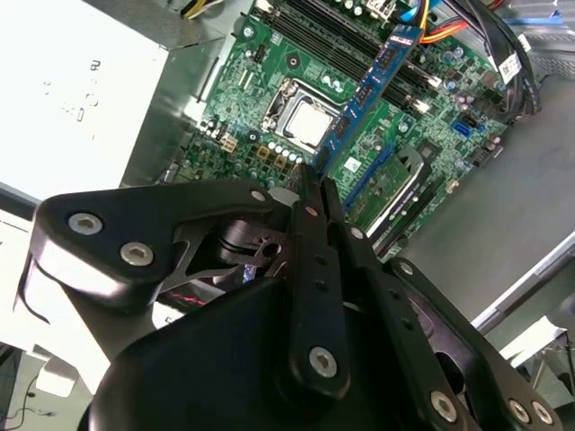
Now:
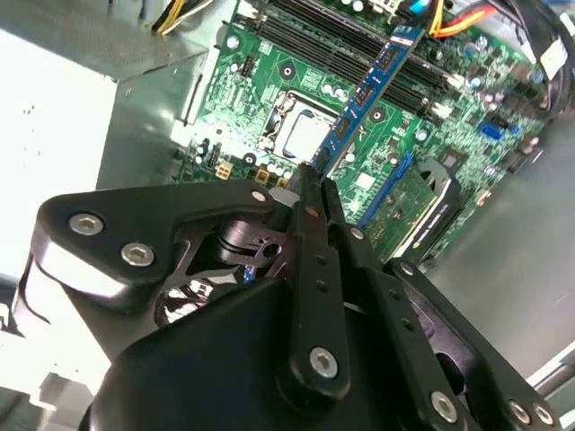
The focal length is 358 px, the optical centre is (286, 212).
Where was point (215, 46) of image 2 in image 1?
[232, 33]
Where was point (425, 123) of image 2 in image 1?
[407, 117]
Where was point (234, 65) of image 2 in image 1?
[247, 52]
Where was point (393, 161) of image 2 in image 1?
[378, 148]
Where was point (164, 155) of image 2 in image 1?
[177, 128]
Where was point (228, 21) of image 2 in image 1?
[246, 13]
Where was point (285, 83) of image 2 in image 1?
[290, 72]
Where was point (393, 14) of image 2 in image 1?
[386, 21]
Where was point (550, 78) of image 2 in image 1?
[505, 83]
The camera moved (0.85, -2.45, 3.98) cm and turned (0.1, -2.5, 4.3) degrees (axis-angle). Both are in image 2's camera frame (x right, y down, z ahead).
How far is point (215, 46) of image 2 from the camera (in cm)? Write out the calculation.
Same point in image 1: (232, 33)
Lens distortion: small
Corrected for the turn = (232, 33) rotated by (-0.1, 2.5, -4.3) degrees = (235, 39)
Parallax in x = 235 − 215 = 20 px
Pixels from centre = 235 − 286 = -51 px
Depth = (focal length × move right − pixels from centre × move ahead) / parallax = (358 × 0.85 − (-51) × 3.98) / 20 = (304.3 − (-202.98)) / 20 = 507.28 / 20 = 25.4 cm
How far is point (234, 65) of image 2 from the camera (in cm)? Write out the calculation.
Same point in image 1: (247, 52)
Lens distortion: small
Corrected for the turn = (247, 52) rotated by (-0.1, 2.5, -4.3) degrees = (251, 56)
Parallax in x = 251 − 234 = 17 px
Pixels from centre = 251 − 286 = -35 px
Depth = (focal length × move right − pixels from centre × move ahead) / parallax = (358 × 0.85 − (-35) × 3.98) / 17 = (304.3 − (-139.3)) / 17 = 443.6 / 17 = 26.1 cm
